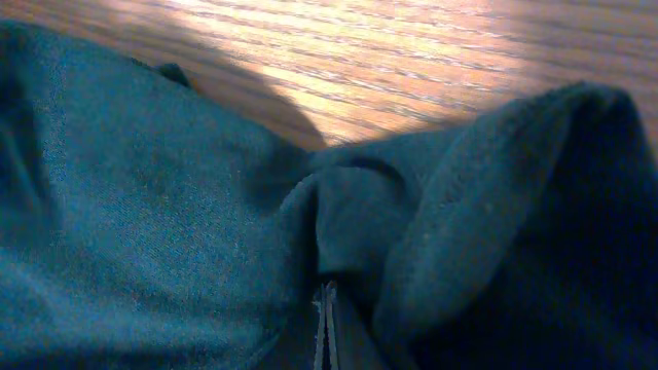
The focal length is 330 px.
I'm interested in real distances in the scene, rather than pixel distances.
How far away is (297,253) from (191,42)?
0.10 meters

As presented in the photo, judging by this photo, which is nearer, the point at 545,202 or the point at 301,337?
the point at 301,337

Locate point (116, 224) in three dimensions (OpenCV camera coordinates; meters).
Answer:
(-0.080, 0.016, 0.127)

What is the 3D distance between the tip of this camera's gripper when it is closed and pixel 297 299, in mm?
14

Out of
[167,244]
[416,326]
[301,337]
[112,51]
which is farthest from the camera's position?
[112,51]

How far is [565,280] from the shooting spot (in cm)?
9.4

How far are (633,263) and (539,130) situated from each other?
0.04 m

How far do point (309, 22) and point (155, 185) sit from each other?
8.5 centimetres

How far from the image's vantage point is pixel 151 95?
13.2 centimetres

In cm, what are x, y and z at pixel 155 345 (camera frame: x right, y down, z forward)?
(-6.2, 5.9, 12.0)

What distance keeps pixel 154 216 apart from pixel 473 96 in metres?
0.12

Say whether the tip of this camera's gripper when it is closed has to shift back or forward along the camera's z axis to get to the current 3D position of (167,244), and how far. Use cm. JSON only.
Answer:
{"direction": "forward", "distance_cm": 2.5}

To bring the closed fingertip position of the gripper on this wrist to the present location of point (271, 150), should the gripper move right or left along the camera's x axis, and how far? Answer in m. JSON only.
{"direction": "left", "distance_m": 0.019}

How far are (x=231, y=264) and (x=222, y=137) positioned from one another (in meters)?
0.05

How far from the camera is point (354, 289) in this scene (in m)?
0.10

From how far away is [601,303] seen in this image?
0.299ft

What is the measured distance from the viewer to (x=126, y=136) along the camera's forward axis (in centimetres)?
13.2

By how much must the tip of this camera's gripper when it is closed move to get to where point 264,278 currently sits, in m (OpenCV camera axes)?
(-0.020, -0.004, 0.014)

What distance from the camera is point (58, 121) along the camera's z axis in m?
0.14

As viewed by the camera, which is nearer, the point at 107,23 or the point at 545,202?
the point at 545,202

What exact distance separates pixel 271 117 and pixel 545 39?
0.303 ft

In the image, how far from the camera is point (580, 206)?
0.311ft

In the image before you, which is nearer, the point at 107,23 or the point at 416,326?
the point at 416,326

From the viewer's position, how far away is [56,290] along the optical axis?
0.13 m

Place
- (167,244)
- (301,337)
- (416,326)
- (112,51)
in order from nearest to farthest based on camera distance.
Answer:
(301,337)
(416,326)
(167,244)
(112,51)

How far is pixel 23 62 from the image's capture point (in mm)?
148

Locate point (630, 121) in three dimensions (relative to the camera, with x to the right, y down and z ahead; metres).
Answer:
(0.083, -0.017, 0.090)
